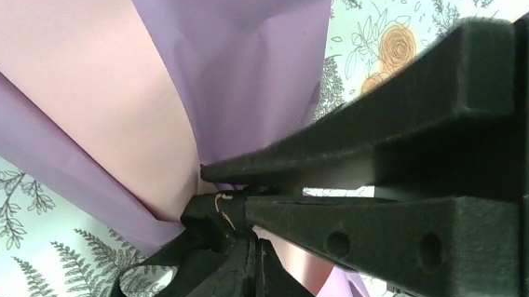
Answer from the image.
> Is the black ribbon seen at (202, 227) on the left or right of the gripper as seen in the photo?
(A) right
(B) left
(B)
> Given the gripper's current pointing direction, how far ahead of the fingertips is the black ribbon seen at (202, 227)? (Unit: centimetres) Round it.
1 cm
